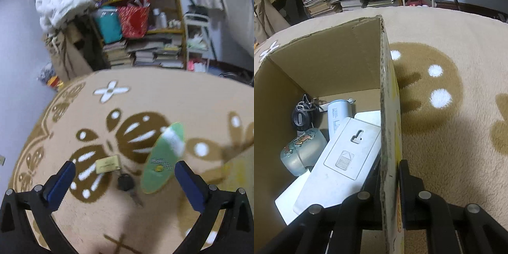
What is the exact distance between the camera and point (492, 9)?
2.410ft

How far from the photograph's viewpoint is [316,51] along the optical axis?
0.144 m

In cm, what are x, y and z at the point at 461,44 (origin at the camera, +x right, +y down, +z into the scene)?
(13.2, -13.7, 21.3)

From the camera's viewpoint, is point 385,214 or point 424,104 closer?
point 385,214

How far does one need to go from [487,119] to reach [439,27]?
0.669 ft

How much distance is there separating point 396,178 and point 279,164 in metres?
0.145

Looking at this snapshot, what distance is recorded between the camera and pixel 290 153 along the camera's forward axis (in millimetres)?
143

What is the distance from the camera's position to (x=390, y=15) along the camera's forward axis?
290 mm

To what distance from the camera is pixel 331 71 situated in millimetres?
176

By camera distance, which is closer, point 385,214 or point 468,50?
point 385,214

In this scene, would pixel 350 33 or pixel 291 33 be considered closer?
pixel 350 33

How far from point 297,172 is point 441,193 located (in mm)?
150

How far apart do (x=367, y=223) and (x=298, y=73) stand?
187 millimetres

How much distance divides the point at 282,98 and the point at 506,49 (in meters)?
0.369

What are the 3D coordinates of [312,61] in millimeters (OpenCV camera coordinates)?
(-79, -74, 158)

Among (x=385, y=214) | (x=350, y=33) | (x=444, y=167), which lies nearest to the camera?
(x=385, y=214)

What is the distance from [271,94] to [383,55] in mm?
144

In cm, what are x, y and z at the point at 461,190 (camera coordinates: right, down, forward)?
(8.1, 6.5, 13.6)

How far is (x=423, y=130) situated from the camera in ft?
0.560

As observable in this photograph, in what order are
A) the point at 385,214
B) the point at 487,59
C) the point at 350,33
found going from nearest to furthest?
the point at 385,214 < the point at 350,33 < the point at 487,59

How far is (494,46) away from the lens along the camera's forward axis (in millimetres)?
201

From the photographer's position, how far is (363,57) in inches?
6.09

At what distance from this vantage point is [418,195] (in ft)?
0.246
